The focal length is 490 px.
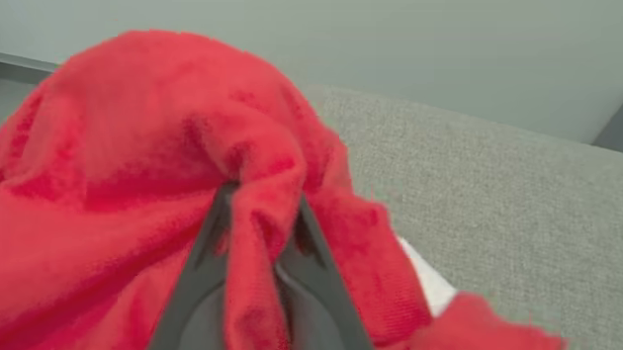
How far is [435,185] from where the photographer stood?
0.26 metres

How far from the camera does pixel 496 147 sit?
29.0cm

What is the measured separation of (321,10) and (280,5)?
0.165ft

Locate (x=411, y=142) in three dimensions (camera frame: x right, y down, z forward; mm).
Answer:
(56, -18, 284)

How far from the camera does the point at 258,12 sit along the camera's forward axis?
23.06 inches

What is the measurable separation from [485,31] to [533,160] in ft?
1.01

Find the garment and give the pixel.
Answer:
(86, 297)

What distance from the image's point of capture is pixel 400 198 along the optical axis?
0.25 metres

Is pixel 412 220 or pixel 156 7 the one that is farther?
pixel 156 7

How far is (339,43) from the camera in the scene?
598 millimetres

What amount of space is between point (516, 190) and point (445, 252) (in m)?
0.06

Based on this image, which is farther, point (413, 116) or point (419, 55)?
point (419, 55)

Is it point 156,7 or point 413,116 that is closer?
point 413,116

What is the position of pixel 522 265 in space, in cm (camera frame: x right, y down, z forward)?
(9.4, 4.1, 23.1)

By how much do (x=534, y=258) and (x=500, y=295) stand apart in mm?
28

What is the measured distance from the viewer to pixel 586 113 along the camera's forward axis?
0.60 meters

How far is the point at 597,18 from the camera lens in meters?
0.51

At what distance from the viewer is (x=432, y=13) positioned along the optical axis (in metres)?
0.54
